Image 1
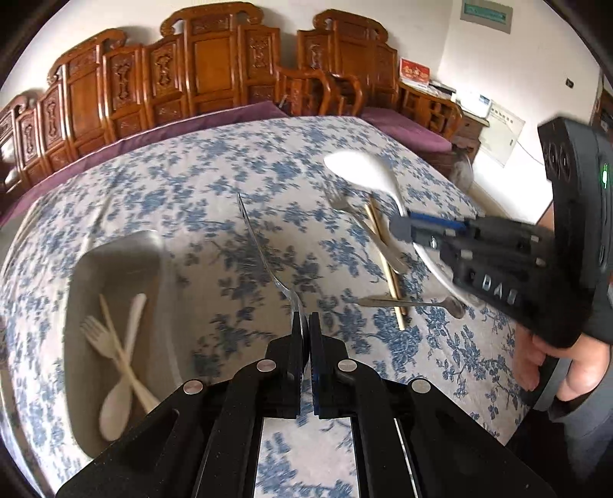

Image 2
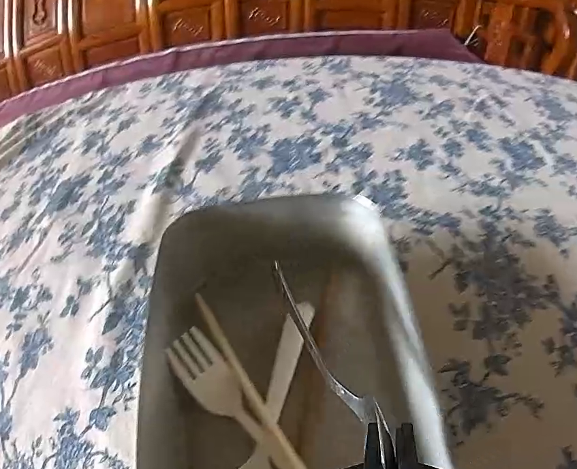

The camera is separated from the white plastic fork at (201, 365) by 8.1 inches.
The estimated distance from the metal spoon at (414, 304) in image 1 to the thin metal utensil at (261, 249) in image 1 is 7.2 inches.
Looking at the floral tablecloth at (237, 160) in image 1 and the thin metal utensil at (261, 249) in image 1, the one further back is the floral tablecloth.
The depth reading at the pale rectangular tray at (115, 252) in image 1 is 7.7 inches.
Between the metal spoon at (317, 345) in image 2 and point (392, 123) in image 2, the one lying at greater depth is point (392, 123) in image 2.
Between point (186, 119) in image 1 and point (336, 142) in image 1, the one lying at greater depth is point (186, 119) in image 1.
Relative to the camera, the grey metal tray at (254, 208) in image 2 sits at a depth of 9.8 inches.
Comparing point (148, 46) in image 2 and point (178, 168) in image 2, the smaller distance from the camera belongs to point (178, 168) in image 2.
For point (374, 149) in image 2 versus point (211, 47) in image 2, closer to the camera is point (374, 149) in image 2.
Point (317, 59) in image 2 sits 23.2 inches from the camera.
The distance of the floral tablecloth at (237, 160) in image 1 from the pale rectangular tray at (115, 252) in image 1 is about 11.0 inches.
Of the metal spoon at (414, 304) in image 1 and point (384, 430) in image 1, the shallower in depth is point (384, 430) in image 1.
